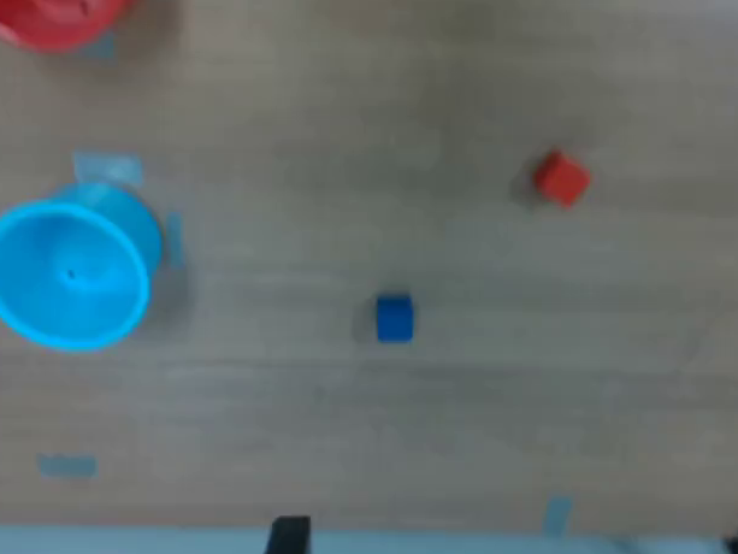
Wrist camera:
**Question:** Depth to pixel column 423, row 23, please. Use millimetres. Number only.
**Answer:** 463

**Question:** Report the depth value at pixel column 429, row 96. Use millimetres. Number only.
**Answer:** 481

**Question:** hey which is further back, pixel column 176, row 172 or pixel column 367, row 504
**Answer:** pixel column 367, row 504

**Question:** Which sits in front relative to the camera, pixel column 665, row 519 or pixel column 69, row 208?
**Answer:** pixel column 69, row 208

**Question:** Depth estimate for pixel column 346, row 538, please. Use millimetres. Number only.
**Answer:** 630

**Question:** What's the distance between pixel column 346, row 538 and pixel column 176, row 172 in millimetres? Number only.
**Answer:** 341

